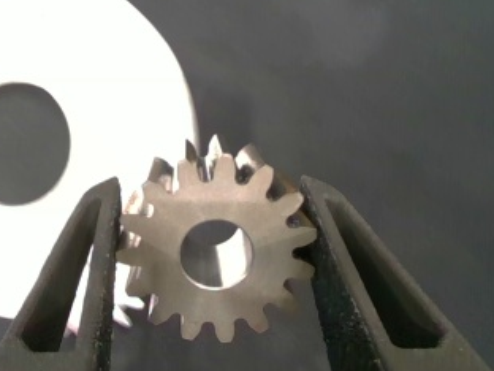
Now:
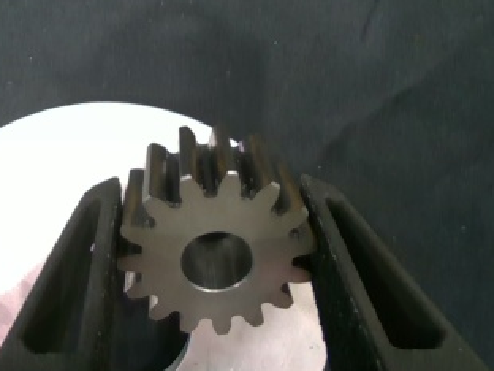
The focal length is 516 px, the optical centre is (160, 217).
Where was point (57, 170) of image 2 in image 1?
out of view
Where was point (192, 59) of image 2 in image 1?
out of view
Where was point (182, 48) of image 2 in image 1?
out of view
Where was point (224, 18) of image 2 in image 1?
out of view
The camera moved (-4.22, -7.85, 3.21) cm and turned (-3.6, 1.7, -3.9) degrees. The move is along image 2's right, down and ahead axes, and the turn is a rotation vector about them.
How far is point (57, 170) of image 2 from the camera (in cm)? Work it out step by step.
In image 1: out of view, so can't triangulate
Estimated depth ~ 15.0 cm
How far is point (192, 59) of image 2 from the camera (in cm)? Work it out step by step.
In image 1: out of view, so can't triangulate
Estimated depth ~ 14.8 cm
